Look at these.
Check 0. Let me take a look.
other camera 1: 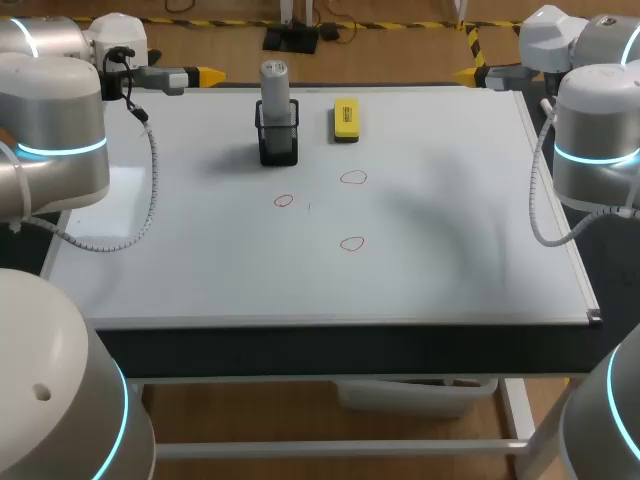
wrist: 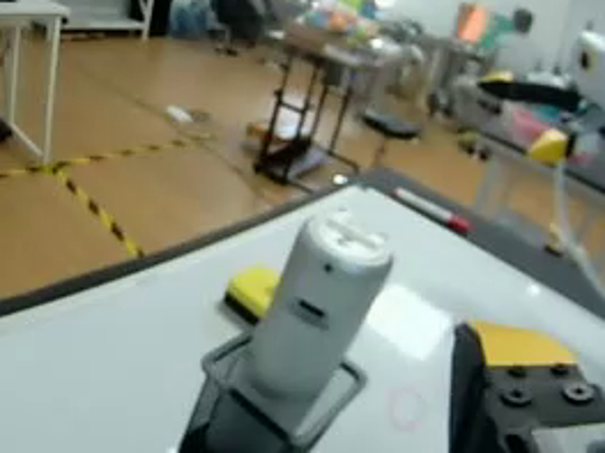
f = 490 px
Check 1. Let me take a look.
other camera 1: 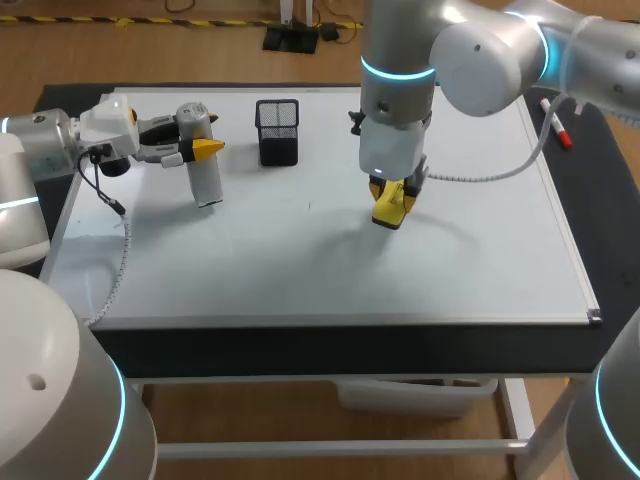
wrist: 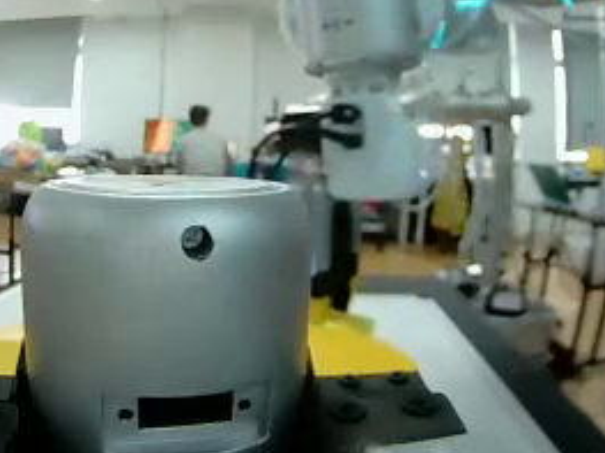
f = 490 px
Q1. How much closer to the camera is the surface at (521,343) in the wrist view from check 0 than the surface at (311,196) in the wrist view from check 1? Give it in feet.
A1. 0.9

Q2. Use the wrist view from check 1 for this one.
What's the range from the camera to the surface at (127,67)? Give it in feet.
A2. 14.7

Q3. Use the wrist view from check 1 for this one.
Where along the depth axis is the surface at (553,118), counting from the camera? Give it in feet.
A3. 15.6

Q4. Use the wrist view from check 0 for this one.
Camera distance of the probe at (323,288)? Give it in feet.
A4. 0.7

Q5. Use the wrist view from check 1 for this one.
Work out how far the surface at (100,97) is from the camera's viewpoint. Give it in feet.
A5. 14.7

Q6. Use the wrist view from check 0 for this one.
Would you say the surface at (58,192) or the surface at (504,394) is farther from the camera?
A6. surface at (58,192)

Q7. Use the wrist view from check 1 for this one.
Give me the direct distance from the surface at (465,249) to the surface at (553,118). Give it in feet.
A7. 11.0

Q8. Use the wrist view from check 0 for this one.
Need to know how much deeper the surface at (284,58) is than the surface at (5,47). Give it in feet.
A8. 6.1

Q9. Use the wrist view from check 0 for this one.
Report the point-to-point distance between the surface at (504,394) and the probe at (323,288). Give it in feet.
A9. 0.5

